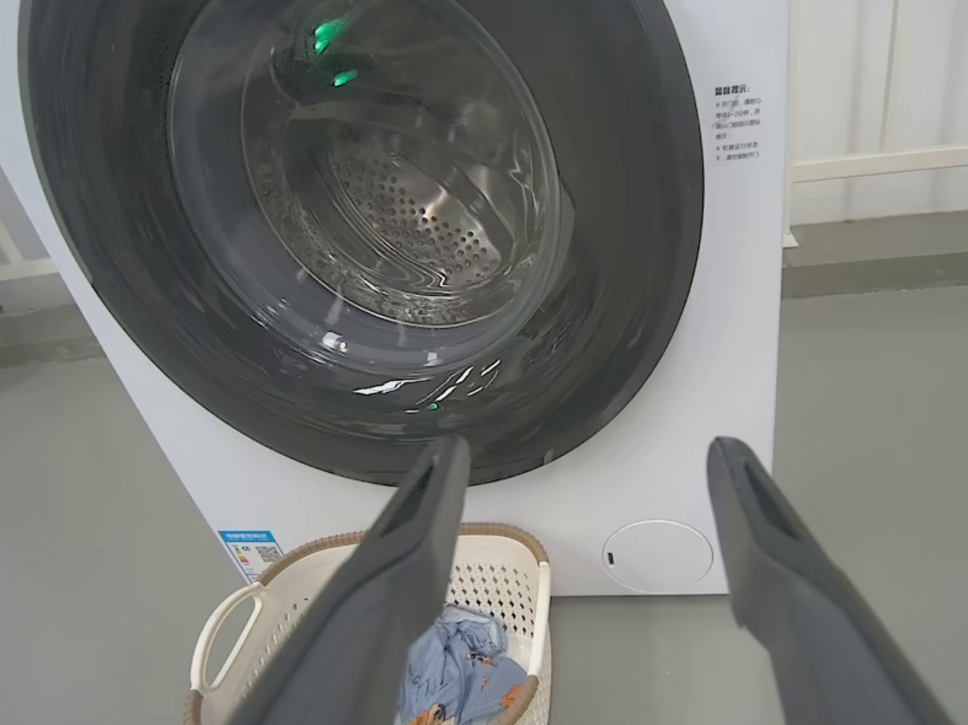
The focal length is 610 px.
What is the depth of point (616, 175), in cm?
37.0
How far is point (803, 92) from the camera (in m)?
1.111
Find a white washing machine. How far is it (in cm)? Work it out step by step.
Location: (390, 138)
Endpoints: (51, 254), (779, 254)
Span in pixels = 779 - 51 = 728 px
Physical span ≈ 56.8 cm
Distance = focal length · physical span / span in pixels = 610 · 56.8 / 728 = 47.6 cm
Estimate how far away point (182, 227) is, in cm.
45.9
